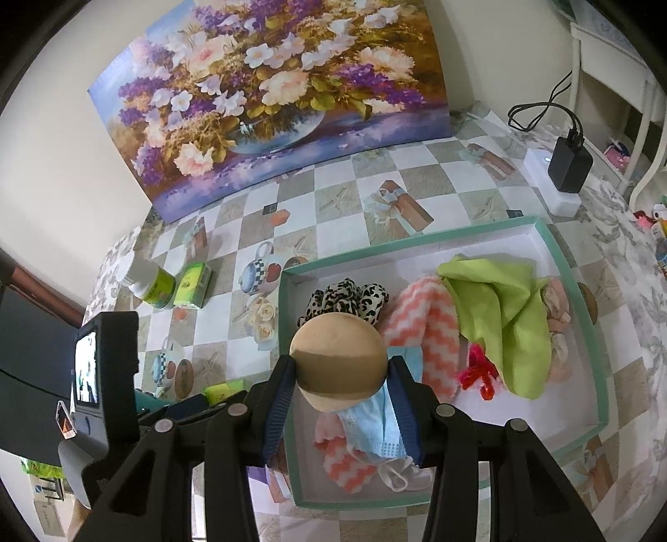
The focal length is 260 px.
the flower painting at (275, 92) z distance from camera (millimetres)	290
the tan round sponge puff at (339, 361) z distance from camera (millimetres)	114
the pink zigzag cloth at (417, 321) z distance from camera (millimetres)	201
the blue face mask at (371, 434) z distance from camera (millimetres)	167
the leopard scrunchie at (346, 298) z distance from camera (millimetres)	216
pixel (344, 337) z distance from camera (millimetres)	116
